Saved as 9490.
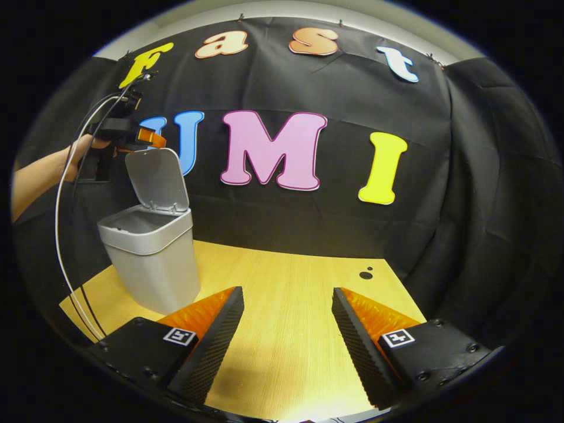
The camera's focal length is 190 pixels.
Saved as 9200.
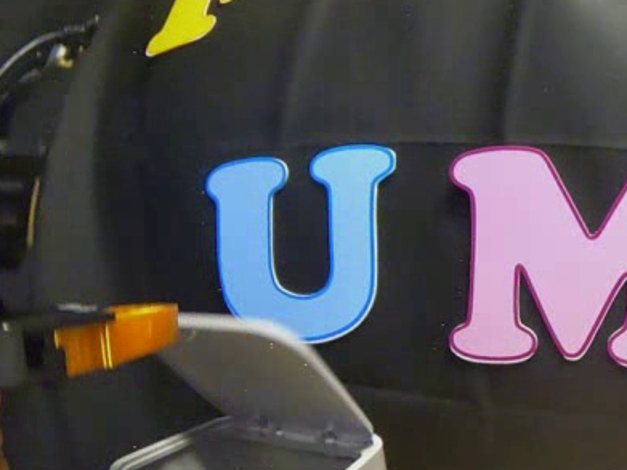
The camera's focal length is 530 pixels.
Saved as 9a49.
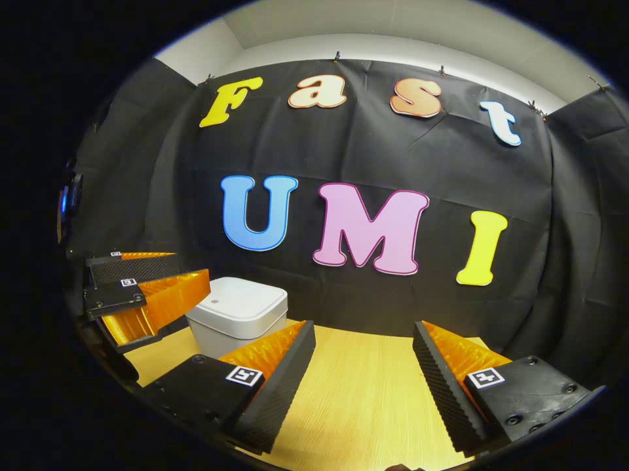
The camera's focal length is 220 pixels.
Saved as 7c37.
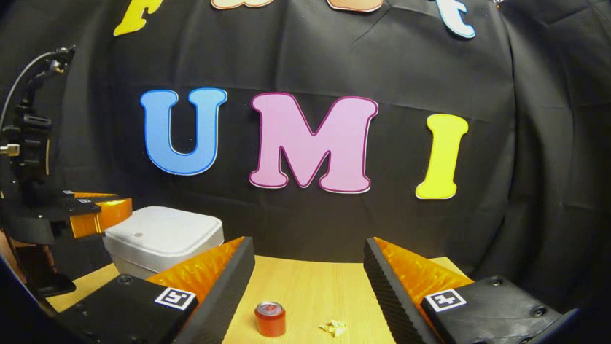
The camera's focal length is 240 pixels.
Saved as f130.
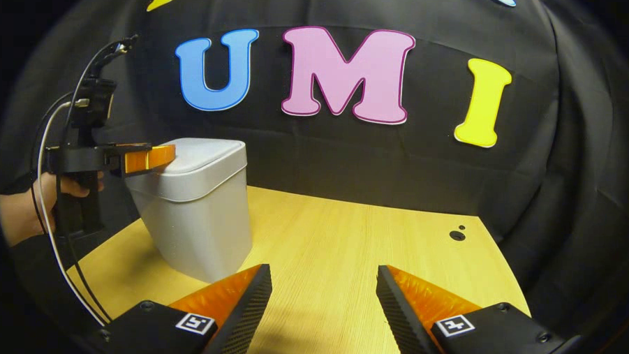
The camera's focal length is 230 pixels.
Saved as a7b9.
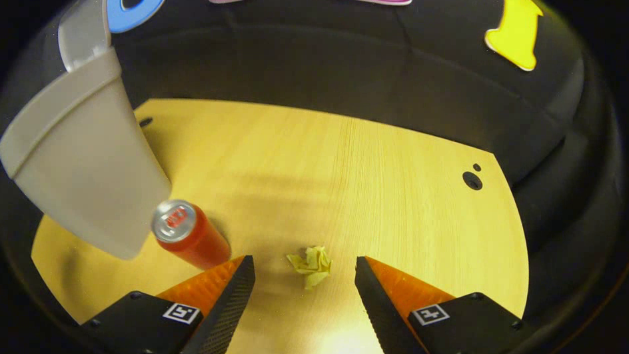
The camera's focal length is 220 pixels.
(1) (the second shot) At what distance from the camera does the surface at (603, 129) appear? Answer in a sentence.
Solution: It's roughly 55.3cm from the lens.
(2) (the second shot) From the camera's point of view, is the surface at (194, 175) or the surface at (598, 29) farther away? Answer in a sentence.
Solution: The surface at (194, 175) lies farther out.
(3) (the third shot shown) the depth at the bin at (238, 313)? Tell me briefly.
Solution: Depth: 34.8cm.
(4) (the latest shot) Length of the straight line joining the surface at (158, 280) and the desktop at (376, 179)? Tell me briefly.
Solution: Just about 43.3cm.
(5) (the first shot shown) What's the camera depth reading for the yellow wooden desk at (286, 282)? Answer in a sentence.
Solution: It's about 60.2cm away.
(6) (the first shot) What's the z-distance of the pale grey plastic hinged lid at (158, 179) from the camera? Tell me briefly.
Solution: 38.2cm, roughly.
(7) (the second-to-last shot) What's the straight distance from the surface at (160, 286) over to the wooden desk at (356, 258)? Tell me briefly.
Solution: Straight line: 48.9cm.
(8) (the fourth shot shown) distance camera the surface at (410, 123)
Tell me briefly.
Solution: 62.9cm from the camera.
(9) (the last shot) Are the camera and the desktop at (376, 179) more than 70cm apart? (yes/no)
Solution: No
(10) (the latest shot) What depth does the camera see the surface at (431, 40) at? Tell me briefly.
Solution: Maybe 26.5cm.
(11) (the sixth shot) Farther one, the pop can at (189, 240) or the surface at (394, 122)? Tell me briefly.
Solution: The surface at (394, 122).
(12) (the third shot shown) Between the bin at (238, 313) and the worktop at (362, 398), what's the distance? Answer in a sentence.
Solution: I get 41.0cm.
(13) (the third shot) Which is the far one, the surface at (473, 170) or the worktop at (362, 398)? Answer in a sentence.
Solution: The surface at (473, 170) is the farther one.
